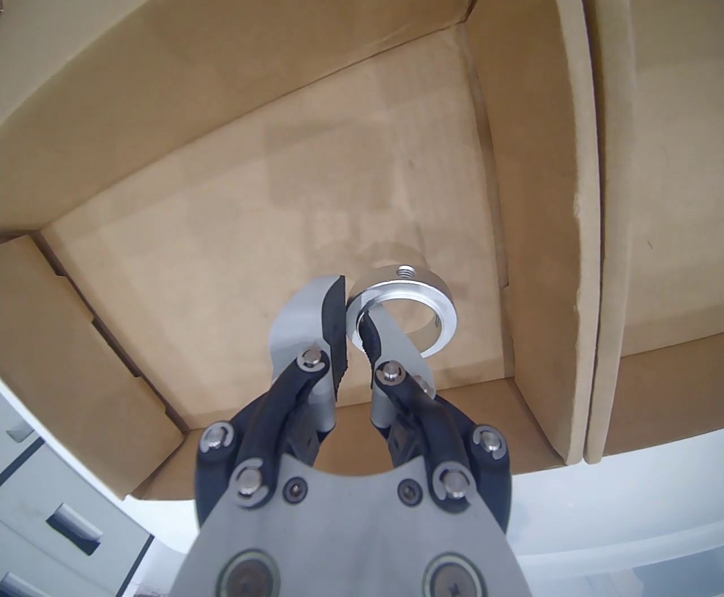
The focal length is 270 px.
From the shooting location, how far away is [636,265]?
0.146 meters

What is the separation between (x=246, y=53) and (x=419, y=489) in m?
0.152

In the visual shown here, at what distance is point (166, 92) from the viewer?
0.104 meters

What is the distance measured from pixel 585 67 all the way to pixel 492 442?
0.104 m

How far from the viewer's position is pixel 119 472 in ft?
0.646

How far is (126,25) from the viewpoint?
7.2 cm

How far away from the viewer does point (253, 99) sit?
0.123 m

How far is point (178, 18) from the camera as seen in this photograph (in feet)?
0.249

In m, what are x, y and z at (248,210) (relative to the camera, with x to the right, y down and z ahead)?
(-0.060, -0.053, 0.154)

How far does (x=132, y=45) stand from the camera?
79 mm

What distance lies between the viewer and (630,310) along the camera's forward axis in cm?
15.8

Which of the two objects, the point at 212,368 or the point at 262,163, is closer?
the point at 262,163

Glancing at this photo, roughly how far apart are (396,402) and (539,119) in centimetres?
10.3

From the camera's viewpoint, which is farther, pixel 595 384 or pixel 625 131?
pixel 595 384

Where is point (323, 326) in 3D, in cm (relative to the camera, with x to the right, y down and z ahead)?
(-1.1, 0.9, 9.9)

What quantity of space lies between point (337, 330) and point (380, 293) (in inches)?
0.91

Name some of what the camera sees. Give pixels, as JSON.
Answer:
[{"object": "metal ring", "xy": [420, 285]}]

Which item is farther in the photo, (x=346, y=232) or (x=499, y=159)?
(x=346, y=232)
